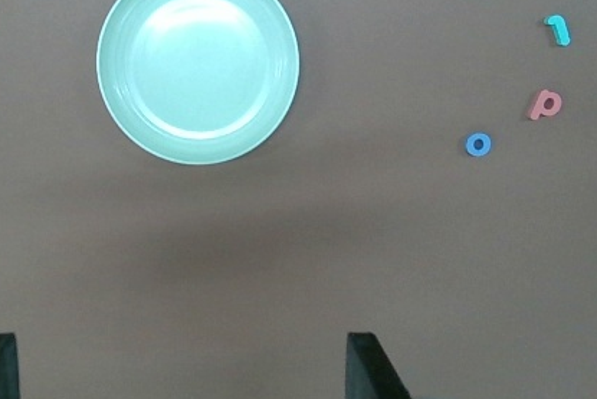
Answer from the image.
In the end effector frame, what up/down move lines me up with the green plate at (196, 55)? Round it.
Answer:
4 inches up
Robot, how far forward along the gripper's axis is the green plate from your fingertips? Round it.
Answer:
16 inches
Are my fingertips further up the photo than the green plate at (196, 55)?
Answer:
no
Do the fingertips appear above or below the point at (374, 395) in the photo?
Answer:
above
